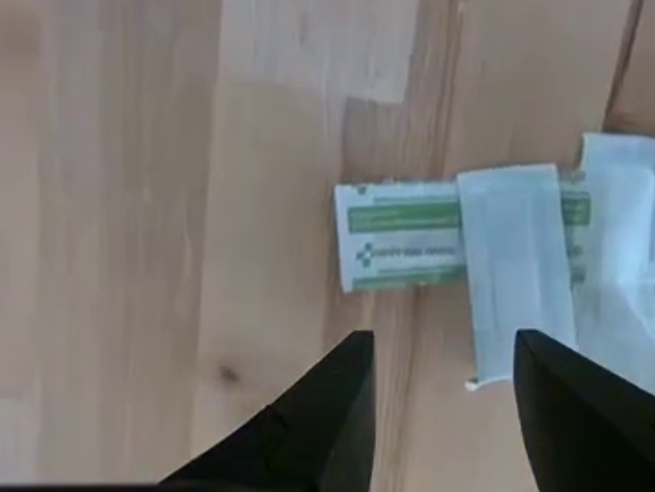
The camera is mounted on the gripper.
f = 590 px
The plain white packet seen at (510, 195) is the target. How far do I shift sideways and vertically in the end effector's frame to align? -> Move 1.3 cm to the right and 2.4 cm up.
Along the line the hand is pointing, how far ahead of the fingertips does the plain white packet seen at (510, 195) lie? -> Around 3.1 cm to go.
